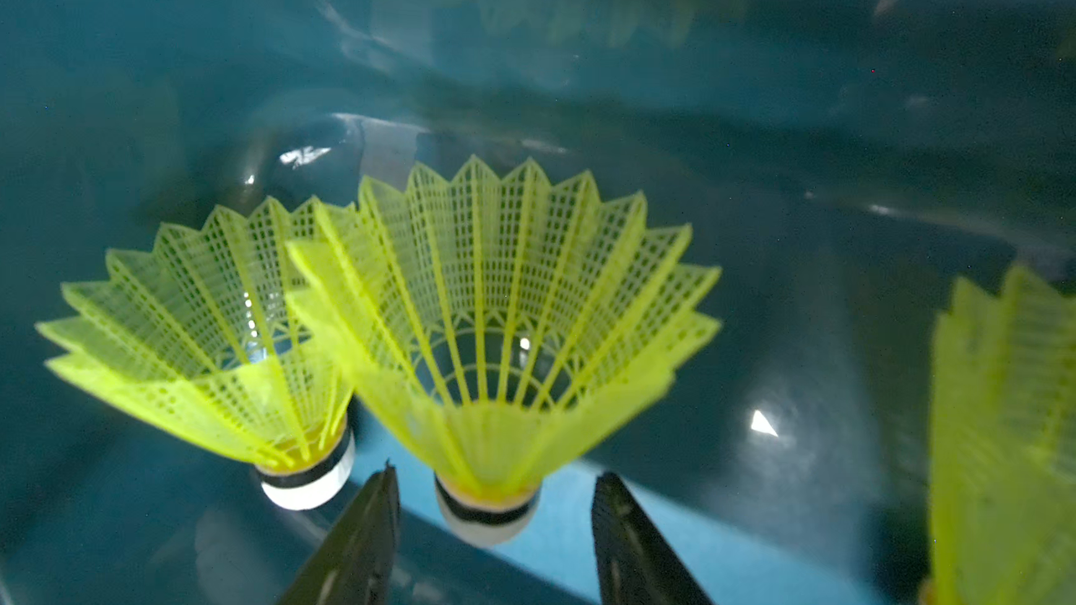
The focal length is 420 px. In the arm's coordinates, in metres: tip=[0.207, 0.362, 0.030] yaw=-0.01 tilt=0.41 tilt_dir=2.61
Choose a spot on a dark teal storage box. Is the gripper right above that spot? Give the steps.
Dark teal storage box: pixel (81, 83)
Where the gripper would land: (485, 496)
Error right in the image ~ -0.071 m
Error up in the image ~ 0.082 m
Image right, in the arm's axes = (cos(yaw), sin(yaw)) = (cos(-0.01), sin(-0.01)) = (1.000, -0.010)
Image up, in the arm's axes = (-sin(yaw), cos(yaw)) = (0.010, 1.000)
Move = error right * image right + error up * image up = -0.071 * (1.000, -0.010) + 0.082 * (0.010, 1.000) = (-0.070, 0.083) m
Target = tip + move = (0.207, 0.362) + (-0.070, 0.083) = (0.137, 0.445) m
Length of the move = sqrt((-0.070)**2 + 0.083**2) = 0.109 m
Lined up (within 0.02 m)? 0.109 >= 0.02, so no
